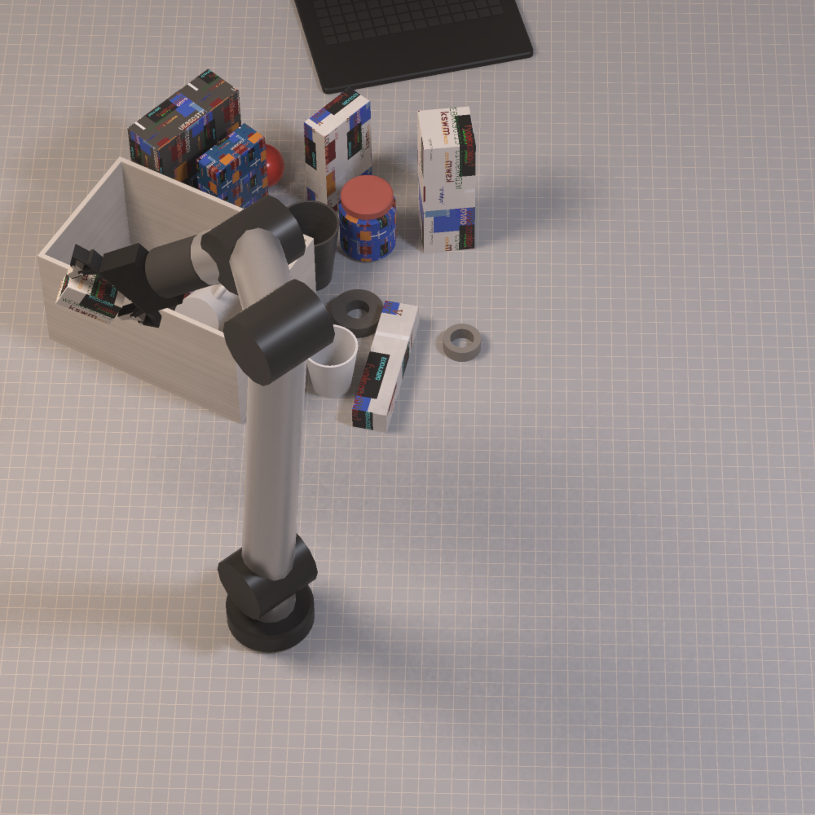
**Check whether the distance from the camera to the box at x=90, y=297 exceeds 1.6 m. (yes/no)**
Yes

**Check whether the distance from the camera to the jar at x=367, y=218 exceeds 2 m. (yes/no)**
Yes

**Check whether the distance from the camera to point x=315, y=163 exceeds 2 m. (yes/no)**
Yes

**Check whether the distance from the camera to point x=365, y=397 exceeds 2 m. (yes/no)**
Yes

